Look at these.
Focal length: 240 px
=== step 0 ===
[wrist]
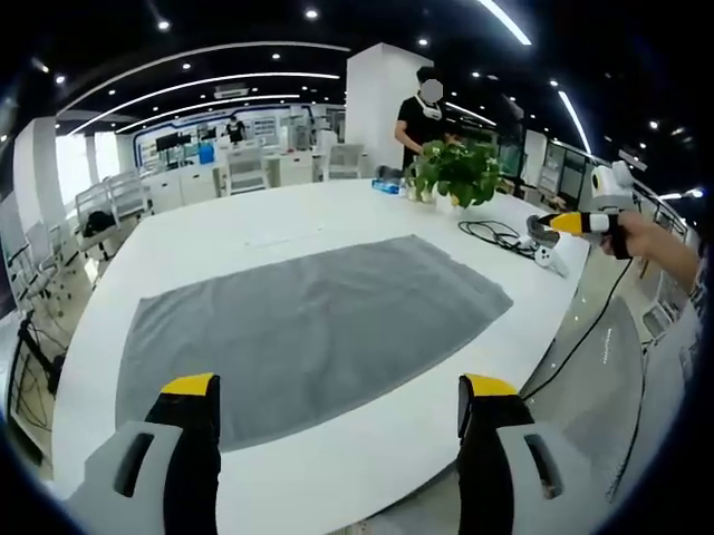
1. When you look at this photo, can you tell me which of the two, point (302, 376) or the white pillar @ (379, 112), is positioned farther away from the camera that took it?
I'd go with the white pillar @ (379, 112).
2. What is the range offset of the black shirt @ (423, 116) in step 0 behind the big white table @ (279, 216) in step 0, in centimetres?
The black shirt @ (423, 116) in step 0 is 68.3 centimetres farther back.
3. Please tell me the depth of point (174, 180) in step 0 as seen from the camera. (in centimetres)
I'd estimate 196.4 centimetres.
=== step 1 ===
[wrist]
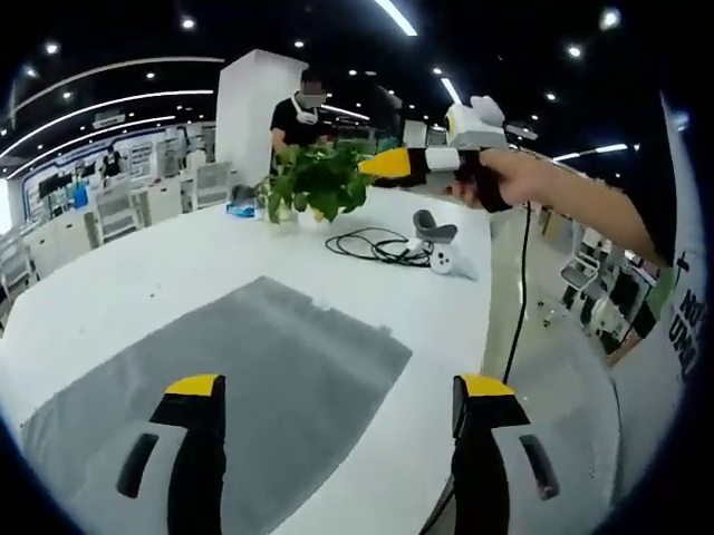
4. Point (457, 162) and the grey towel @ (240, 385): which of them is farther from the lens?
I'd go with the grey towel @ (240, 385).
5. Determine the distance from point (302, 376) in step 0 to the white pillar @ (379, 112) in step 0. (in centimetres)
My estimate is 351.0 centimetres.
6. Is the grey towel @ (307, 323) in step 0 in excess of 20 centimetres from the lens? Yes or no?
Yes
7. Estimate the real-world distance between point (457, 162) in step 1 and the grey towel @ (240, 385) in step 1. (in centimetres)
It comes to 35.9 centimetres.
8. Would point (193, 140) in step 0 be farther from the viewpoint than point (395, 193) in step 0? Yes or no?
Yes
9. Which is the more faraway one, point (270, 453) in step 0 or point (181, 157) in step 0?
Point (181, 157) in step 0, it's more distant.
